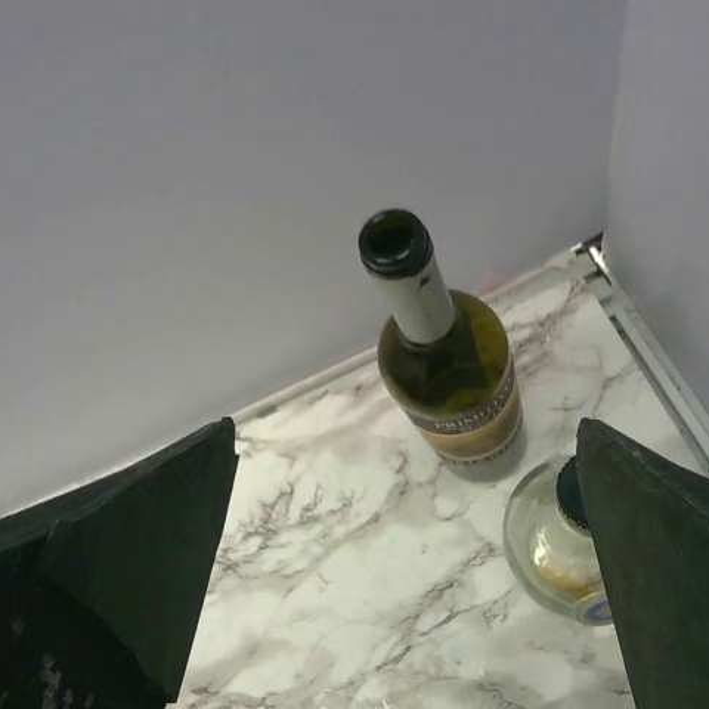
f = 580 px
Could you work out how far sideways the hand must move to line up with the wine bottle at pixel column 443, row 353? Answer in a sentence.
With respect to the gripper tips, the lateral displacement of the wine bottle at pixel column 443, row 353 is 1.5 centimetres to the right.
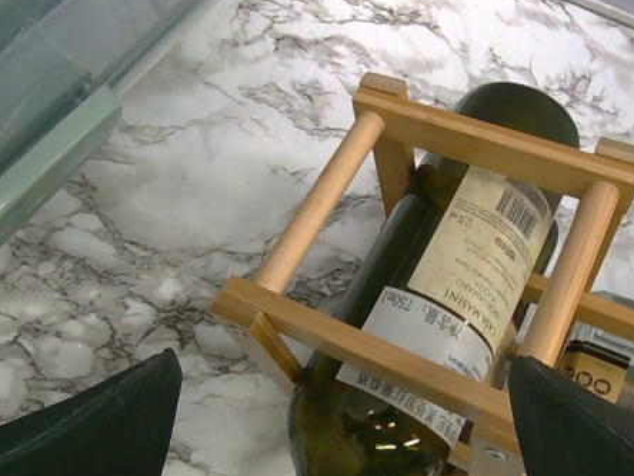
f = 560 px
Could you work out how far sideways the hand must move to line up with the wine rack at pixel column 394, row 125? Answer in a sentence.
With respect to the gripper tips, the lateral displacement of the wine rack at pixel column 394, row 125 is 1.8 centimetres to the right.
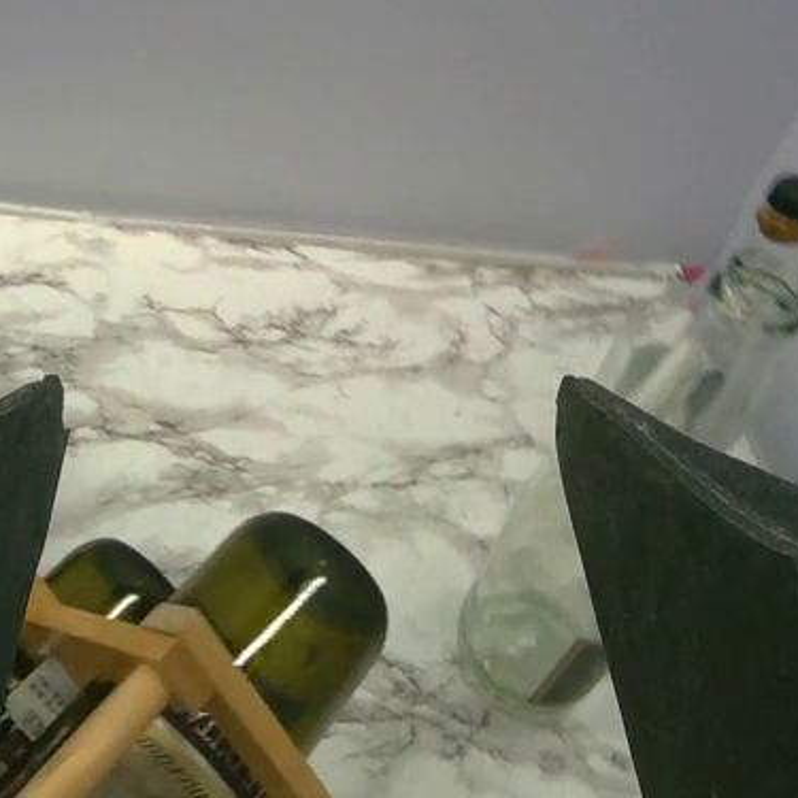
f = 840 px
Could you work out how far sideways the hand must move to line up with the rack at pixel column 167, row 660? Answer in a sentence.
With respect to the gripper tips, the lateral displacement of the rack at pixel column 167, row 660 is 4.0 centimetres to the left.
